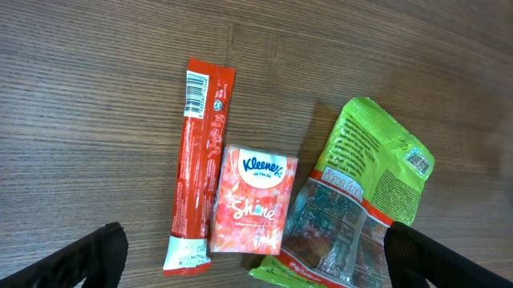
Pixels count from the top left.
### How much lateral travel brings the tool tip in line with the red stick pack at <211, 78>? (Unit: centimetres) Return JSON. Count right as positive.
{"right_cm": -3.3}

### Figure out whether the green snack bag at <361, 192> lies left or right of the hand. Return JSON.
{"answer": "right"}

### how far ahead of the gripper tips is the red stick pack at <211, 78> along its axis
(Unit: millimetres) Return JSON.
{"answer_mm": 119}

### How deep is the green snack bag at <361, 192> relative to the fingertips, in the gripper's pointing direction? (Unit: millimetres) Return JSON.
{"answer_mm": 111}

